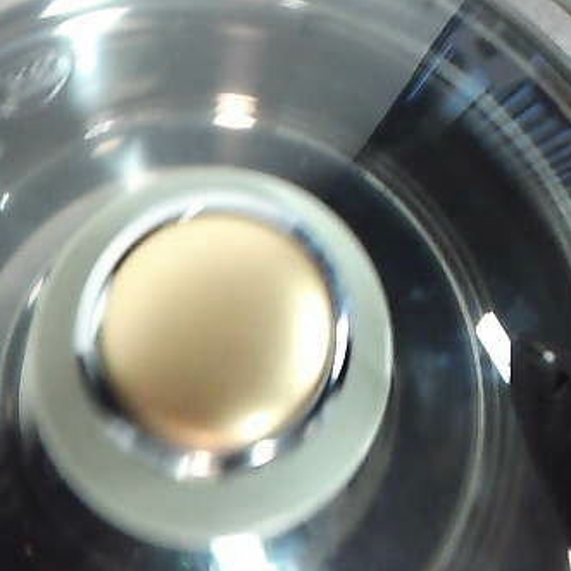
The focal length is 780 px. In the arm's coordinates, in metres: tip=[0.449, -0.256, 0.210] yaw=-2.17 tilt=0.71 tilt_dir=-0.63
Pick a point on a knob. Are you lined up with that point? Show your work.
Knob: at (219, 378)
Going straight down, the gripper lands at: (247, 362)
Offset right in the image ≈ -0.004 m
Offset up in the image ≈ -0.003 m
Image right, in the arm's axes = (cos(yaw), sin(yaw)) = (cos(-2.17), sin(-2.17)) = (-0.564, -0.826)
Image up, in the arm's axes = (-sin(yaw), cos(yaw)) = (0.826, -0.564)
Move = offset right × image right + offset up × image up = -0.004 × (-0.564, -0.826) + (-0.003) × (0.826, -0.564) = (0.000, 0.005) m
Target = tip + move = (0.449, -0.256) + (0.000, 0.005) = (0.449, -0.251) m
Length of the move = √(0.000² + 0.005²) = 0.005 m
Lined up (within 0.02 m)? 0.005 < 0.02, so yes
